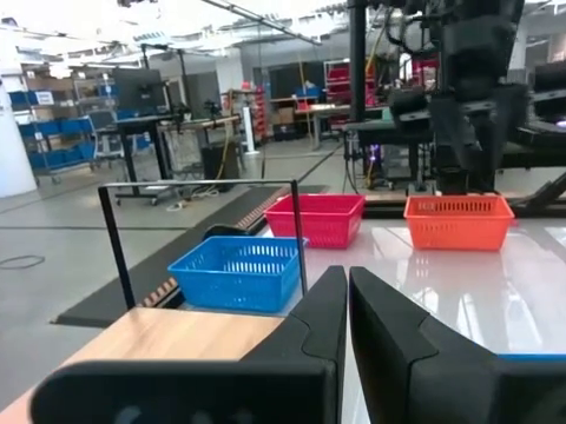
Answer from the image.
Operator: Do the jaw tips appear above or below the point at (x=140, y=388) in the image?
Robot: The jaw tips appear above the point at (x=140, y=388) in the image.
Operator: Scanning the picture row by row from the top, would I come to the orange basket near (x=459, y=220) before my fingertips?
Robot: Yes.
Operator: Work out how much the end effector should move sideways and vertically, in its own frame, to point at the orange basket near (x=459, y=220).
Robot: Go 17.5 centimeters right and 11.7 centimeters down.
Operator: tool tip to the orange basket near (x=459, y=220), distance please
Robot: Distance is 41.5 centimeters.
